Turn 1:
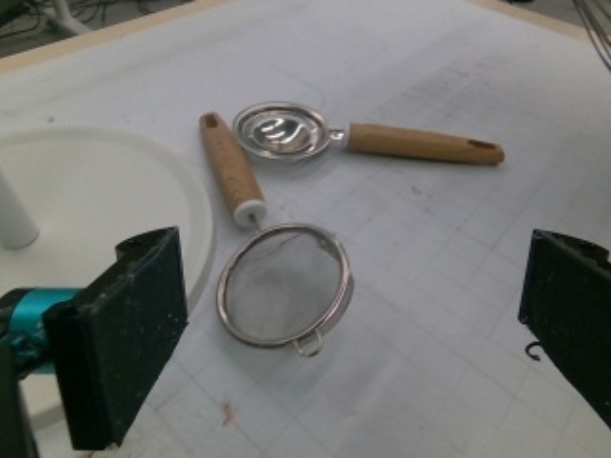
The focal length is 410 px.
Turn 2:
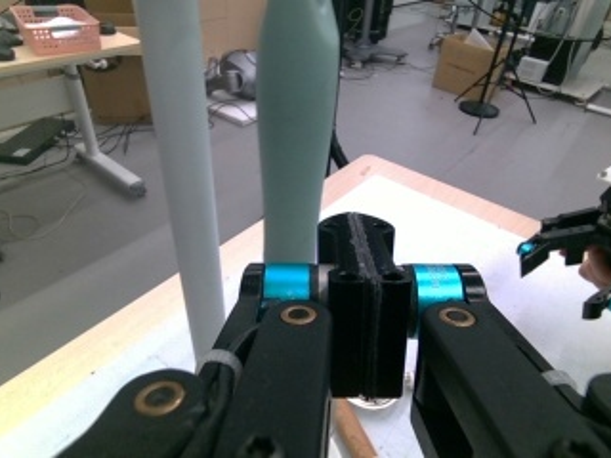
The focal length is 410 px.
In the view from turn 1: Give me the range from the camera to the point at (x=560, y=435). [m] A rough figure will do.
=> 0.19 m
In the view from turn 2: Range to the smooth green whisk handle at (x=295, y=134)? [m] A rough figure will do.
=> 0.13 m
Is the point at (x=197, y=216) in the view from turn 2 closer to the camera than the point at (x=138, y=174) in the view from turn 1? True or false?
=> true
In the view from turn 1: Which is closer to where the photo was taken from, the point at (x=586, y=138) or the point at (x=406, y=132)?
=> the point at (x=406, y=132)
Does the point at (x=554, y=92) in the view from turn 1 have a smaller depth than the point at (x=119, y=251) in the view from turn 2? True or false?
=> true
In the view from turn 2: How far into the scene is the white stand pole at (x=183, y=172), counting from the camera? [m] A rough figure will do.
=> 0.15 m
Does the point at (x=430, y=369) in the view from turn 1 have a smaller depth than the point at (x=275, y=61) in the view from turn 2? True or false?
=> false
